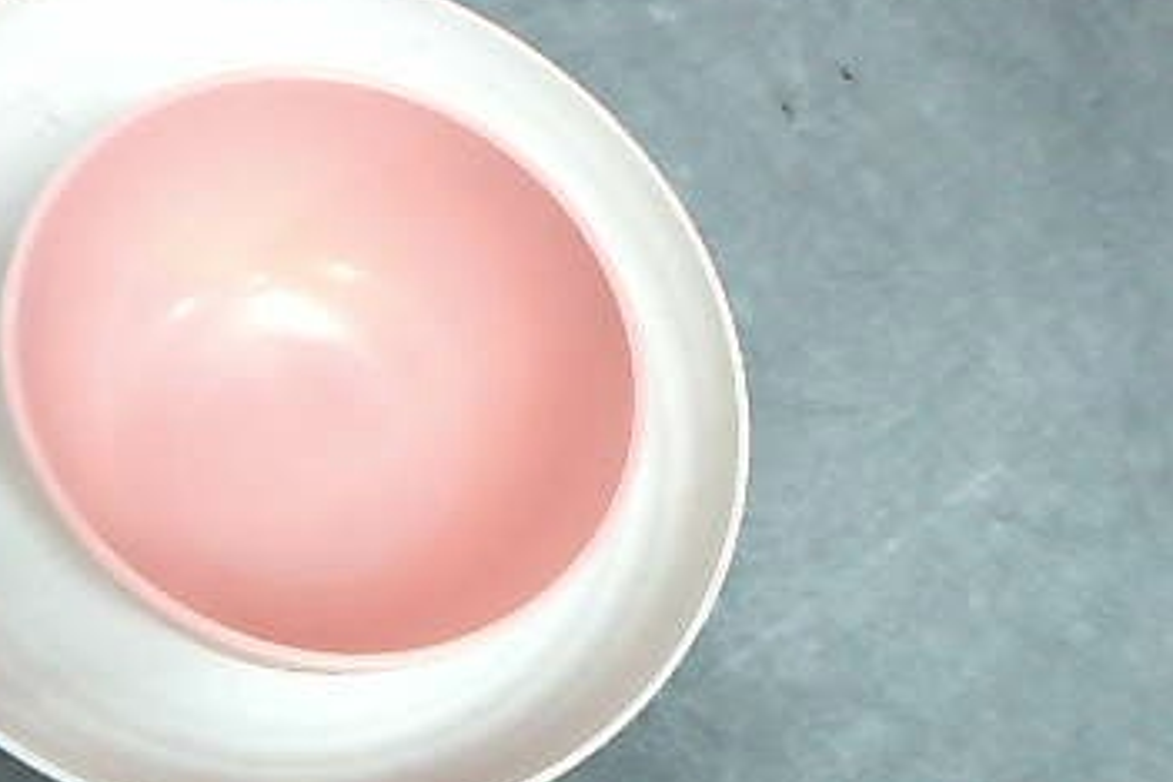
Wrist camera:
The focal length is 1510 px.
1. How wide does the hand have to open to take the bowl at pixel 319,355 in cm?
12
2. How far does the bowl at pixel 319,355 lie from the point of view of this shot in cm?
34
